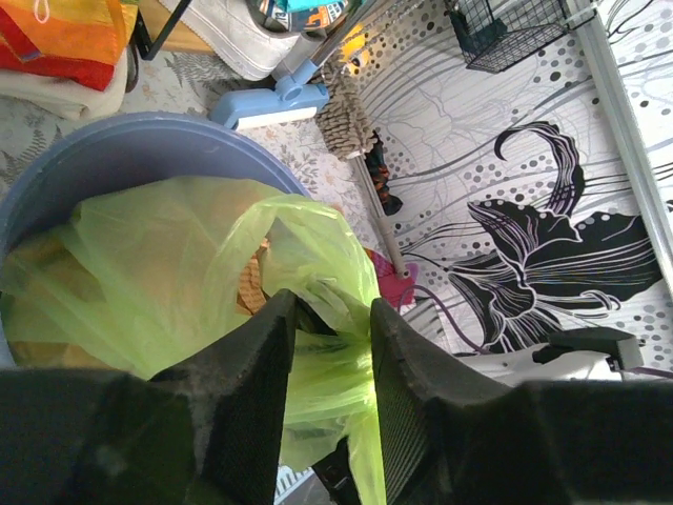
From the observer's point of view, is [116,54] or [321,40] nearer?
[116,54]

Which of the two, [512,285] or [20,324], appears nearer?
[20,324]

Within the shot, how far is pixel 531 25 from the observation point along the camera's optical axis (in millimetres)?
657

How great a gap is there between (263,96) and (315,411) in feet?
1.984

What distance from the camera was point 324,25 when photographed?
546 millimetres

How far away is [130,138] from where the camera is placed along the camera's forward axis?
0.903 ft

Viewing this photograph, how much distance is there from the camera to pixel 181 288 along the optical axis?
0.241 metres

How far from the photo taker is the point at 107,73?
487 millimetres

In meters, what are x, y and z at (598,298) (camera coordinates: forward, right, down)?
(0.712, 0.461, 0.070)

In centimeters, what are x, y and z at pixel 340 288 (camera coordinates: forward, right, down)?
(14.8, 0.1, 1.1)

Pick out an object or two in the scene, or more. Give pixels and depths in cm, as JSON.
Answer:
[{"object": "bag", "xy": [328, 363], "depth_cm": 14.7}]

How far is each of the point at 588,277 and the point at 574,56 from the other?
0.370 meters

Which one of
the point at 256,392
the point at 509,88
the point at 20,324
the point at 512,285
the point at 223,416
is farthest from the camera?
the point at 512,285

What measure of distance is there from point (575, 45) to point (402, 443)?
30.49 inches

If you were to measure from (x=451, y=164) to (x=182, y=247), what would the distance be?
691 mm

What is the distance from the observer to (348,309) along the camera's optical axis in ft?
0.474

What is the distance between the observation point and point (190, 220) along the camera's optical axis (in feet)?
0.915

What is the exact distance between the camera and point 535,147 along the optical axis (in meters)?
0.724
